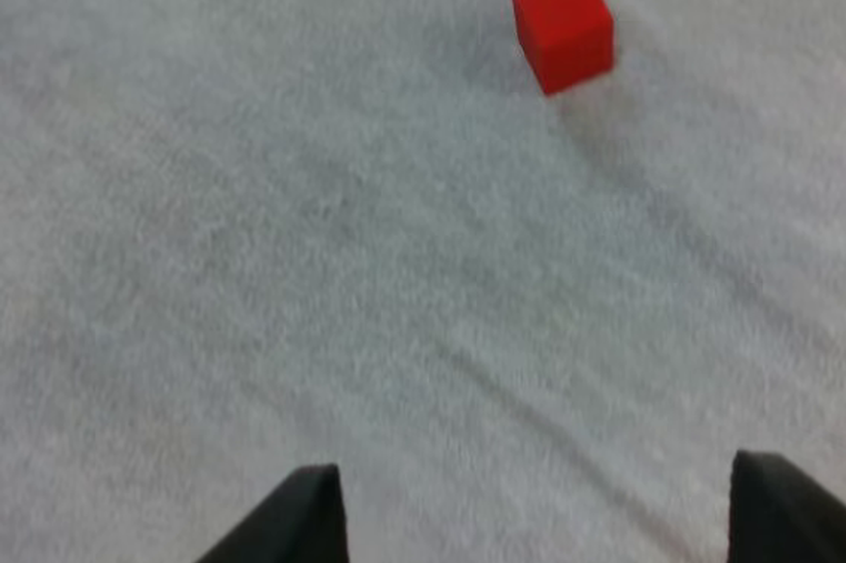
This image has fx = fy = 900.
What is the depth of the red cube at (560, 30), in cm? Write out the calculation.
Actual size ≈ 4.7 cm
Edge pixels: (522, 46), (608, 10)
Apparent size = √((608 − 522)² + (46 − 10)²) = 93 px
Distance = focal length × actual size / apparent size = 900 × 4.7 / 93 = 45.5 cm
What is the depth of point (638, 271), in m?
0.43
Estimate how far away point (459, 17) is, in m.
0.49
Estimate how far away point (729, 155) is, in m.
0.45
